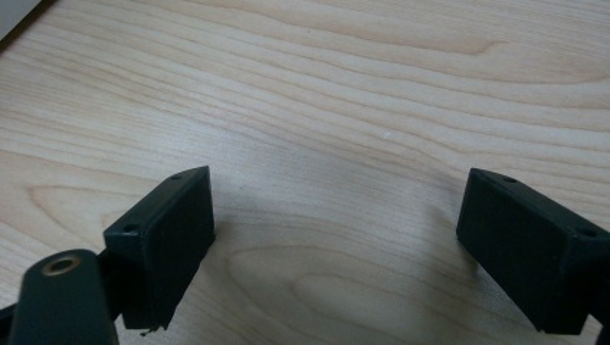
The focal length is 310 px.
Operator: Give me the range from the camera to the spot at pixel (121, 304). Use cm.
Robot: 6.0 cm
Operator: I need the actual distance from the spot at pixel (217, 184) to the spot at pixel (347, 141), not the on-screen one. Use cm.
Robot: 5.0 cm
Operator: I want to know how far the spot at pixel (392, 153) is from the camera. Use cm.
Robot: 11.5 cm
